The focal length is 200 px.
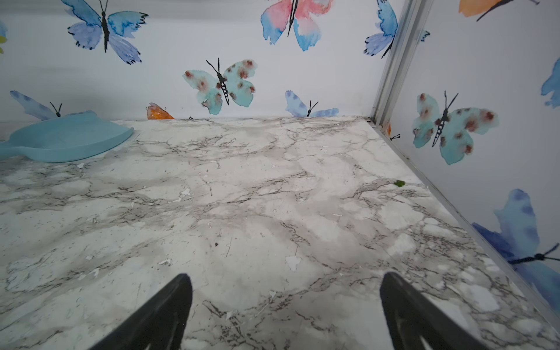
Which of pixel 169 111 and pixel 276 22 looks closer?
pixel 276 22

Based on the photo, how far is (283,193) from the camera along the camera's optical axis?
10.57 inches

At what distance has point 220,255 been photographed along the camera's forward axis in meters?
0.199

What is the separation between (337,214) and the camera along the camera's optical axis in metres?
0.246

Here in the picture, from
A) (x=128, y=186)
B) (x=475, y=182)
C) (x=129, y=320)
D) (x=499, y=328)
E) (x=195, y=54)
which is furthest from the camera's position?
(x=195, y=54)

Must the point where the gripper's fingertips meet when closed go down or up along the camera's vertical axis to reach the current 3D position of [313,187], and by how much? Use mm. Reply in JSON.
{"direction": "up", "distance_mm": 32}

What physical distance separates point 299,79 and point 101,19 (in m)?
0.373

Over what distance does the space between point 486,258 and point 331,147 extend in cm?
24.1

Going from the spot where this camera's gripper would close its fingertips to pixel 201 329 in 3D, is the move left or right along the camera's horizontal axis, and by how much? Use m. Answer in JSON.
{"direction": "left", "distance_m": 0.064}

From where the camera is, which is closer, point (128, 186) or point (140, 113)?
point (128, 186)

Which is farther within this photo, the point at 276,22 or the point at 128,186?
the point at 276,22

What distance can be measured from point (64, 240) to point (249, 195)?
0.196 meters

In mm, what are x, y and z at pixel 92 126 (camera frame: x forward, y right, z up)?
(369, -358, 83)

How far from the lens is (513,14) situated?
24.1cm

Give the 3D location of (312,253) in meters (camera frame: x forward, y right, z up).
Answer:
(0.206, 0.032, -0.078)

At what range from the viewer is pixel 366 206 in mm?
260

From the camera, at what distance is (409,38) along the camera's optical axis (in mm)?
383

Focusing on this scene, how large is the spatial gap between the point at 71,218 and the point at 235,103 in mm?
324

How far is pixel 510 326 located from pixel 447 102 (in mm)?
298

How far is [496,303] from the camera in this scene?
178mm

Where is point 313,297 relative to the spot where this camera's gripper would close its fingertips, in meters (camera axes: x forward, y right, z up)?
(0.079, 0.028, -0.052)

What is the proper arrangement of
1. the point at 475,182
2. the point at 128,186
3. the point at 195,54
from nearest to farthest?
1. the point at 128,186
2. the point at 475,182
3. the point at 195,54

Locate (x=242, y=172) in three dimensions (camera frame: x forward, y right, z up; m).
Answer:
(0.298, -0.059, 0.002)

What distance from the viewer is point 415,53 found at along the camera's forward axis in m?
0.387

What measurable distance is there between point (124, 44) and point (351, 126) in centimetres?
47.7

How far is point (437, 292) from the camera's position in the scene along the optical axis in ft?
0.598

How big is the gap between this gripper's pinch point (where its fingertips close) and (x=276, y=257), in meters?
0.109
